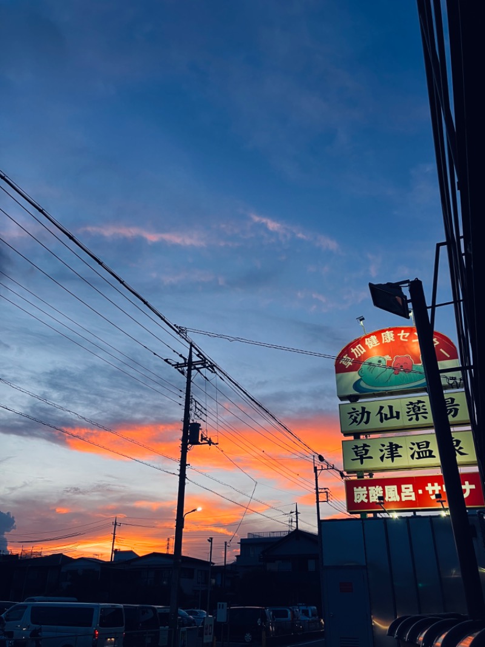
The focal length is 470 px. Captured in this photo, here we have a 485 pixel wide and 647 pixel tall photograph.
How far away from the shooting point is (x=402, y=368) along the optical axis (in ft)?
76.7

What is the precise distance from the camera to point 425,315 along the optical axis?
30.1 feet

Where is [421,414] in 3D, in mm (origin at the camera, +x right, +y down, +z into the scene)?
(8341, 4263, 22000)

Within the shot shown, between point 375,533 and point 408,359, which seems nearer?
point 375,533

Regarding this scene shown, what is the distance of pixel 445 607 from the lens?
1695 centimetres

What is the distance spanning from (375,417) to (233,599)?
42795mm

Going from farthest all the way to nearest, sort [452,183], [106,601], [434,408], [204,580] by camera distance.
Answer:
[204,580], [106,601], [434,408], [452,183]

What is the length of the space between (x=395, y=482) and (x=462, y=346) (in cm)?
1408

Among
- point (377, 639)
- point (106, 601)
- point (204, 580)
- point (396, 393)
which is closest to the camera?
point (377, 639)

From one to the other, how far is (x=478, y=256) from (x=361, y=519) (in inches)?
709

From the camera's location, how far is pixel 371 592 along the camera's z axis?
18.0m

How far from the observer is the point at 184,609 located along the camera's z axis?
49.6 metres

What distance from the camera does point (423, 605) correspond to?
1725 cm

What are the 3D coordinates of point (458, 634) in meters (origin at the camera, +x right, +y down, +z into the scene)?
(2.48, 3.57, 5.41)

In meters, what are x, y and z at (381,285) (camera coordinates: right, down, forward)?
(2.77, -0.75, 9.37)

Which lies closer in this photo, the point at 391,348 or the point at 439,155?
the point at 439,155

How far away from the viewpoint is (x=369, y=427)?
22641 mm

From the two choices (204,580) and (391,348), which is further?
(204,580)

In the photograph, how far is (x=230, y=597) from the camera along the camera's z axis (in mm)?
54469

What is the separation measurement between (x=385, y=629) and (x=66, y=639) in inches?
456

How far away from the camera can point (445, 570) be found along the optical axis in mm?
17312

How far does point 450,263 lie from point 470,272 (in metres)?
2.21

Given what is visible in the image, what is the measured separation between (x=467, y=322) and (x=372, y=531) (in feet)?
49.5
